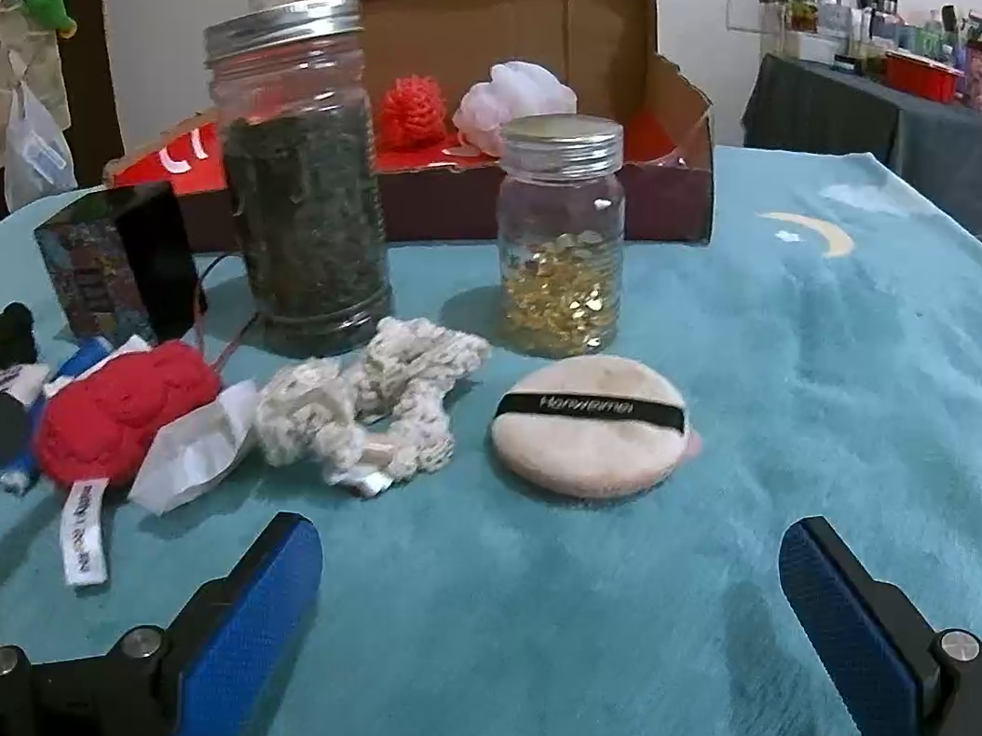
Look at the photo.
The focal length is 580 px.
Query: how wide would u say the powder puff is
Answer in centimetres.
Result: 6
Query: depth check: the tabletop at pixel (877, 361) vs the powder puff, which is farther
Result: tabletop
